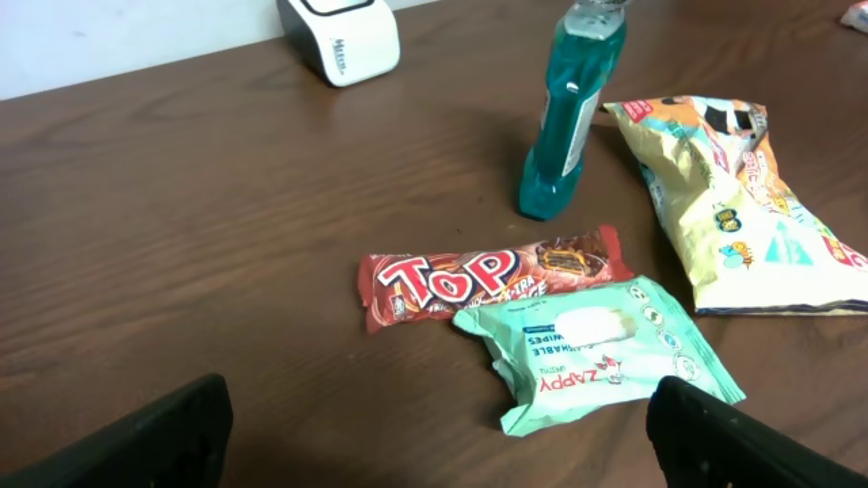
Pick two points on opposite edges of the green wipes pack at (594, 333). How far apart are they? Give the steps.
True size ~ 6.2 cm
Opposite edges: (588, 290), (606, 404)
Size in pixels = sqrt((606 - 588)**2 + (404 - 290)**2) = 115 px
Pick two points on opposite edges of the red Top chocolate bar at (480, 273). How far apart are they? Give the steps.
True size ~ 16.8 cm
Opposite edges: (361, 295), (620, 248)
Size in pixels = sqrt((620 - 361)**2 + (295 - 248)**2) = 263 px
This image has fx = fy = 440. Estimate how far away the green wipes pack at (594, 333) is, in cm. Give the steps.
Depth = focal length * true size / size in pixels = 440 * 6.2 / 115 = 23.7 cm
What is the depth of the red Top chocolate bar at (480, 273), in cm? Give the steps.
Depth = focal length * true size / size in pixels = 440 * 16.8 / 263 = 28.1 cm
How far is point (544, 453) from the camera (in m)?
0.217
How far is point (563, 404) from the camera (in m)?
0.201
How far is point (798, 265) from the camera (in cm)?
24.3
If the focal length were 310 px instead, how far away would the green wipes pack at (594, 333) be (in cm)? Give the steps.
Depth = focal length * true size / size in pixels = 310 * 6.2 / 115 = 16.7 cm
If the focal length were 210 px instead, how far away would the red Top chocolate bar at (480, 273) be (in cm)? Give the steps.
Depth = focal length * true size / size in pixels = 210 * 16.8 / 263 = 13.4 cm
